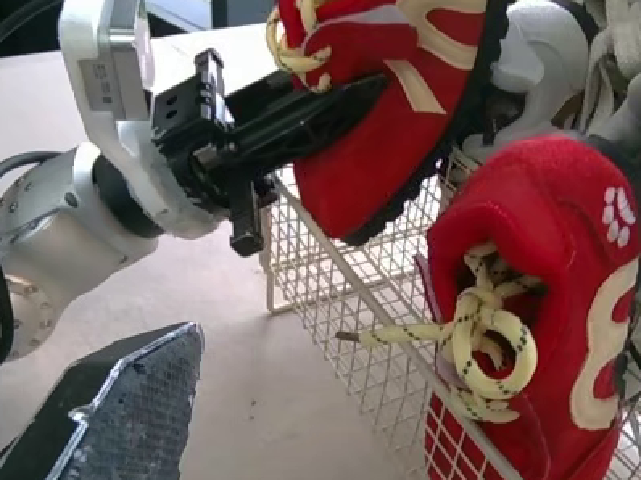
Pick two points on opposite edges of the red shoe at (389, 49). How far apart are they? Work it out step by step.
Real size ≈ 8.1 cm
Endpoints: (279, 12), (486, 82)
Size in pixels = √((486 − 279)² + (82 − 12)²) = 219 px
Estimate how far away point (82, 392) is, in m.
0.072
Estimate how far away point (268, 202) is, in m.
0.298
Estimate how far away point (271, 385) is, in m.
0.341
